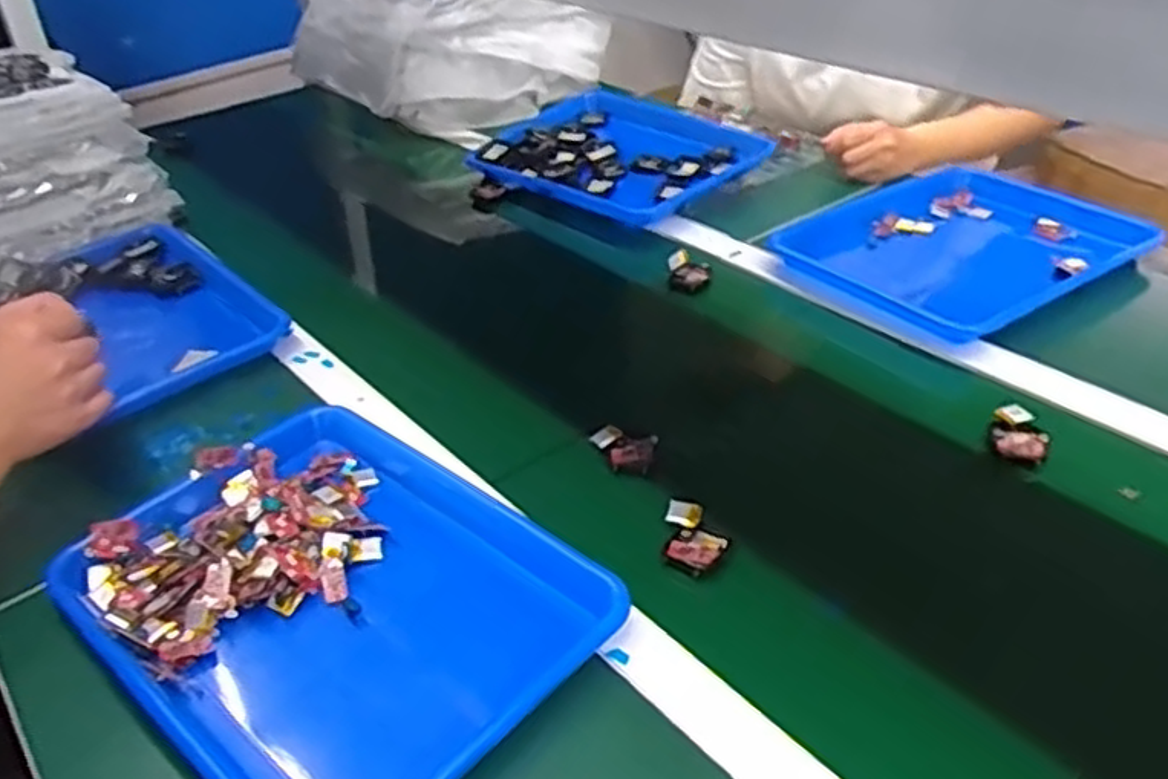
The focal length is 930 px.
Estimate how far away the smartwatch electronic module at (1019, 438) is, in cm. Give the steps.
Edges: (1019, 404), (1019, 465)
Actual size ~ 4.7 cm
Size in the image = 465 - 404 = 61 px
Distance from the camera = focal length * actual size / size in the image = 930 * 4.7 / 61 = 71.7 cm
